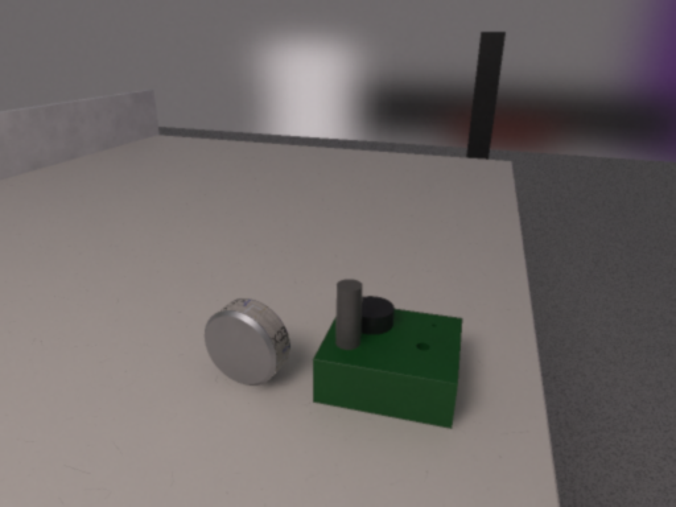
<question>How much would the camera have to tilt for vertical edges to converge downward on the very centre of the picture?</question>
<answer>approximately 66 deg</answer>
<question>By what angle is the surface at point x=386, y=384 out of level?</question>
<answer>approximately 90 deg</answer>
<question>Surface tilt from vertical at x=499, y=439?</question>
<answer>approximately 90 deg</answer>
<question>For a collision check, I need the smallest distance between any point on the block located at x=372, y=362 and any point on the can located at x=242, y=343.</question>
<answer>approximately 32 mm</answer>
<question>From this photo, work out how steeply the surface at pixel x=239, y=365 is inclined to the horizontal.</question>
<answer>approximately 90 deg</answer>
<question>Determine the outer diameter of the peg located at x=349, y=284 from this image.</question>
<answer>approximately 25 mm</answer>
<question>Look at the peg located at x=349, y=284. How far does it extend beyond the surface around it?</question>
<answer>approximately 64 mm</answer>
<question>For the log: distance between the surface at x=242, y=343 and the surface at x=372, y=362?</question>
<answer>approximately 128 mm</answer>
